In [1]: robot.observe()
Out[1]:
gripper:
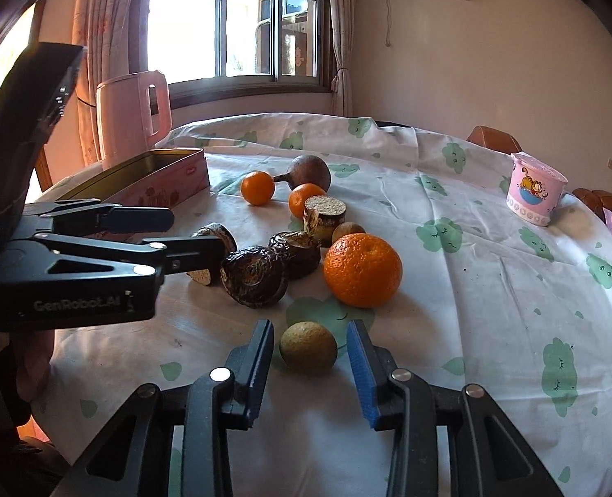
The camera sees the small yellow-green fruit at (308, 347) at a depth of 10 cm.
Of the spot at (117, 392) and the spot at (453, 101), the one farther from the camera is the spot at (453, 101).
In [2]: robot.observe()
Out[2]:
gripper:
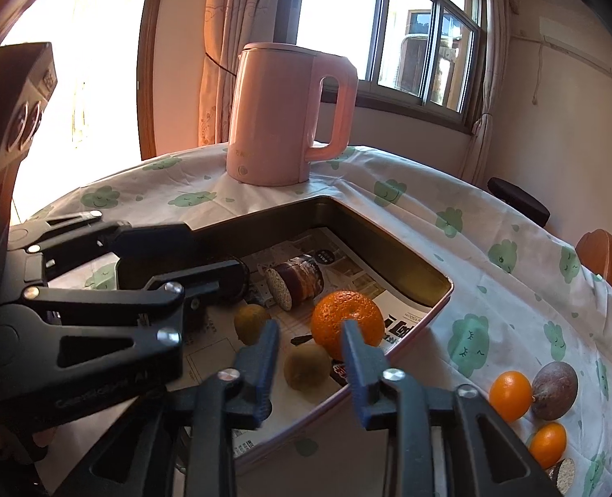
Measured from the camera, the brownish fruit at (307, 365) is 13 cm away.
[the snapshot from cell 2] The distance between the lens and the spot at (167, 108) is 75 cm.
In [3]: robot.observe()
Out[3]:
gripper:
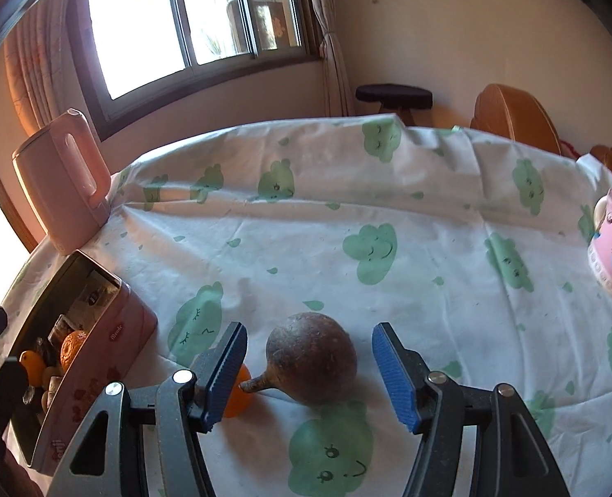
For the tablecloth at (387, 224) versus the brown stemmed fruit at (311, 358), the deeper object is the tablecloth.
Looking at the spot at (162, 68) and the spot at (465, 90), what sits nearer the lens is the spot at (162, 68).
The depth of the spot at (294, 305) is 17 cm.
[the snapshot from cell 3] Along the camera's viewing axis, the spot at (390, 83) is 180 cm out.
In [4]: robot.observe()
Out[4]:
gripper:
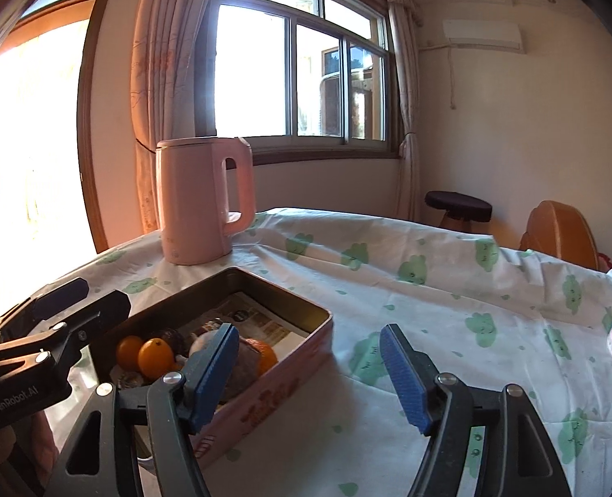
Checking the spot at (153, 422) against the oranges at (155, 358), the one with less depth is the spot at (153, 422).
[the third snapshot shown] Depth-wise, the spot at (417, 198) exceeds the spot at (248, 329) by 6 cm.
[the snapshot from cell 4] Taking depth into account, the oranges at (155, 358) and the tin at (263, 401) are 10 cm apart.
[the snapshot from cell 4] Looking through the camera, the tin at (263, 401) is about 15 cm away.
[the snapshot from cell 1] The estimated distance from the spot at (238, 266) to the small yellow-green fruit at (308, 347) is 7 cm.
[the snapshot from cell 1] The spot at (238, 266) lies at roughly 14 cm from the camera.
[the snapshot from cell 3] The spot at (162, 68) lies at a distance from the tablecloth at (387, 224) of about 140 cm.
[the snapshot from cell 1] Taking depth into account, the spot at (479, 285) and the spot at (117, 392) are 25 cm apart.
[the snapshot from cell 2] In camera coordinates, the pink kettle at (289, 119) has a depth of 32 cm.
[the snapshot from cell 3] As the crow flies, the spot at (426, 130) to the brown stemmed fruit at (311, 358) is 27 cm.
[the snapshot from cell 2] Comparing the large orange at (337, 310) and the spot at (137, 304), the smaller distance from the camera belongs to the spot at (137, 304).
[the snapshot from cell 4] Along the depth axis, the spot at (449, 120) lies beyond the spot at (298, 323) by 164 cm.
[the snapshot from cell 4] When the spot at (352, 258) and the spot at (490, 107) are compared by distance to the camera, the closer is the spot at (352, 258).
